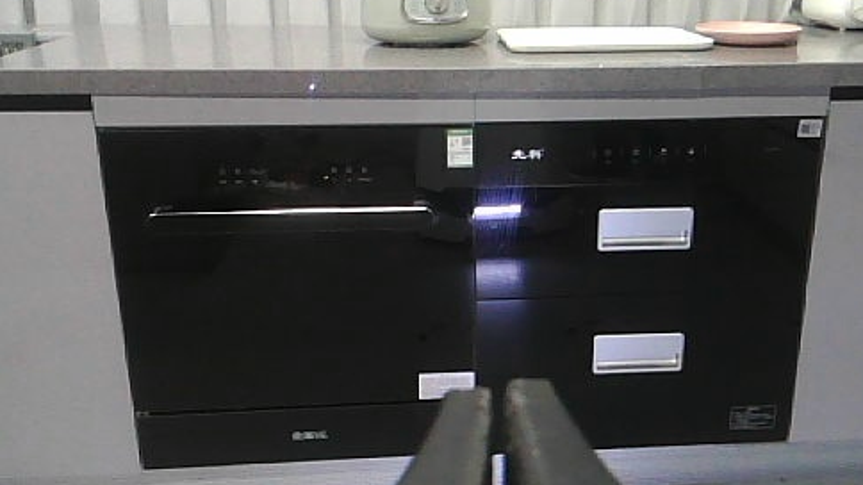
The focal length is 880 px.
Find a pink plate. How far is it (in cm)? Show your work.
Location: (758, 34)
Endpoints: (703, 33), (797, 33)
Span in the image = 797 - 703 = 94 px
True span ≈ 17.0 cm
Depth = focal length × true span / span in the image = 880 × 17.0 / 94 = 159.1 cm
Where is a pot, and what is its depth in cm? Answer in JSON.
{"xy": [414, 4], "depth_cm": 156.9}
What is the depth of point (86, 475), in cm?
158.1
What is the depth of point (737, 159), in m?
1.500
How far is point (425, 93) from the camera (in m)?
1.413
